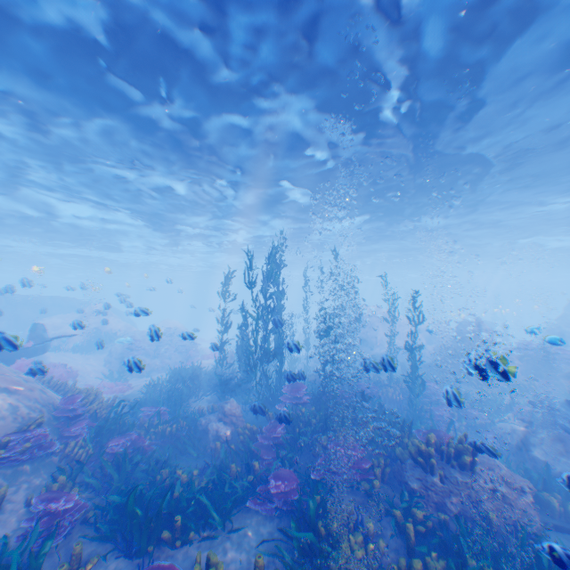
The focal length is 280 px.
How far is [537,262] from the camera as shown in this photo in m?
44.0

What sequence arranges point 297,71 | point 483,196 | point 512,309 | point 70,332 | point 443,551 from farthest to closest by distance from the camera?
point 512,309 > point 70,332 > point 483,196 > point 297,71 > point 443,551

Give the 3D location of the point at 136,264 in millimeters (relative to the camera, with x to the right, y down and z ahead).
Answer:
(-25333, -3423, 48688)

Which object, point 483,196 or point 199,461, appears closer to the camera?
point 199,461

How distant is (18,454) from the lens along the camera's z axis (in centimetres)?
725

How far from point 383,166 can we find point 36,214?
26.5m

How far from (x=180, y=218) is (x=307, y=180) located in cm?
1239

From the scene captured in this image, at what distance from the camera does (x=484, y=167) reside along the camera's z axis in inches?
599

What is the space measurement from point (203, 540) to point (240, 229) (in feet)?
77.1

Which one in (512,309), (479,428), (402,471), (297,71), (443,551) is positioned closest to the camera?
(443,551)

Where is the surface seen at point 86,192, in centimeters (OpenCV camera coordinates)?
(-1302, -605, 1872)

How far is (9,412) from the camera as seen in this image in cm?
803

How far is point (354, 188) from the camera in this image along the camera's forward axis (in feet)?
58.5

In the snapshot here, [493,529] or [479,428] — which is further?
[479,428]

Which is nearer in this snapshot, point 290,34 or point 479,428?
point 290,34

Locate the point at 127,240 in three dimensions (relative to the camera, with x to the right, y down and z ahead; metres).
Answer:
(-17.50, -4.91, 31.73)

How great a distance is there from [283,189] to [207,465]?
49.2ft

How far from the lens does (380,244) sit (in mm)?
32812

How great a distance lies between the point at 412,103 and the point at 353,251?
2669cm

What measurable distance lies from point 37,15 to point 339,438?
14.2 metres

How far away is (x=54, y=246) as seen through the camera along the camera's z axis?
34594mm

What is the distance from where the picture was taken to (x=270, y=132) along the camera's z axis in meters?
12.3

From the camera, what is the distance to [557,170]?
50.7 ft
